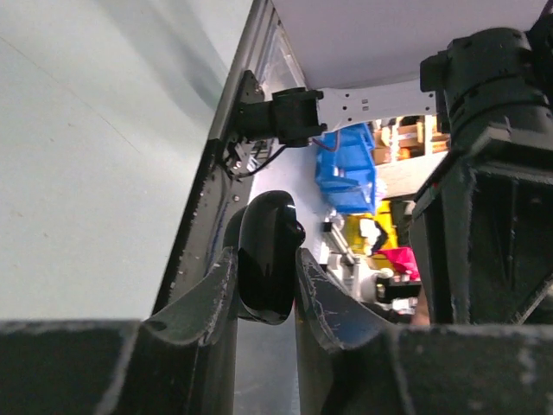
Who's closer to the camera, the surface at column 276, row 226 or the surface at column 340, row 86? The surface at column 276, row 226.
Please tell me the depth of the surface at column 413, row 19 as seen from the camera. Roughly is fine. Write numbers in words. Seven hundred forty-five millimetres.
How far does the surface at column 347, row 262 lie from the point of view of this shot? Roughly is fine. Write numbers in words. One thousand one hundred fifty-three millimetres.
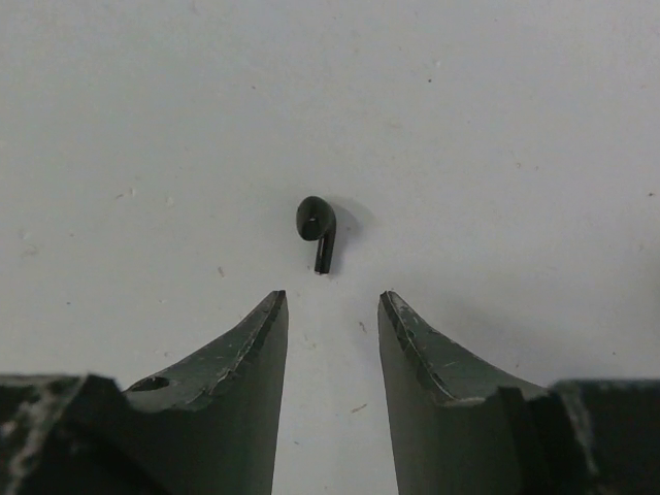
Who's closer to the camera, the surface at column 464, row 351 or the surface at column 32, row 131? The surface at column 464, row 351.
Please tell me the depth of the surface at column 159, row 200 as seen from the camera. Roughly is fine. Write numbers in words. One hundred sixty-eight millimetres.
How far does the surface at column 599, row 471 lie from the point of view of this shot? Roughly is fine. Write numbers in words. Thirty-one millimetres.
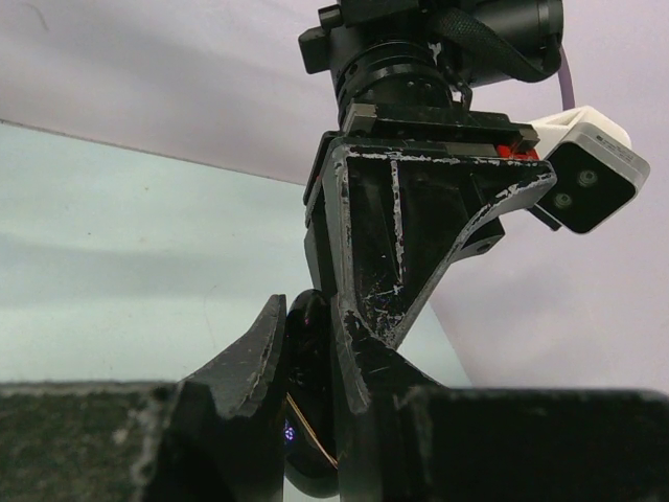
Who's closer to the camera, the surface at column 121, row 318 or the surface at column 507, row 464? The surface at column 507, row 464.
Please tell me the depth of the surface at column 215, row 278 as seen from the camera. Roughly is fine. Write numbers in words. Five hundred sixty-four millimetres.
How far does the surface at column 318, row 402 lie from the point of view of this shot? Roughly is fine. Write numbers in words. One hundred forty-four millimetres.
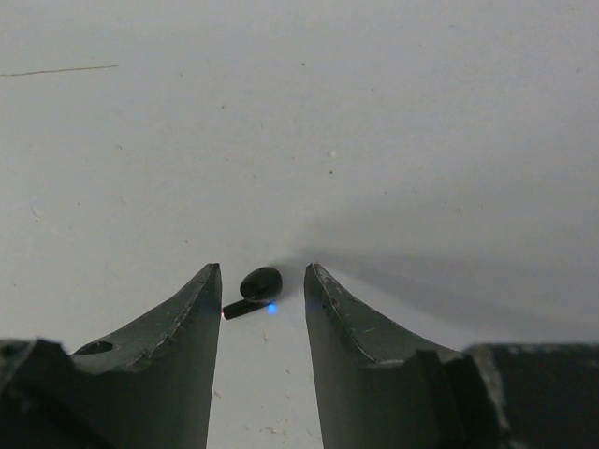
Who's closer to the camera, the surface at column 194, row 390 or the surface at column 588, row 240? The surface at column 194, row 390.
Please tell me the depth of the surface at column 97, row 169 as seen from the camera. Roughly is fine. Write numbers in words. One hundred seventy-two millimetres.
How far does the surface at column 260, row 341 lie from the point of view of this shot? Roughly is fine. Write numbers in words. One hundred seventy-five millimetres.
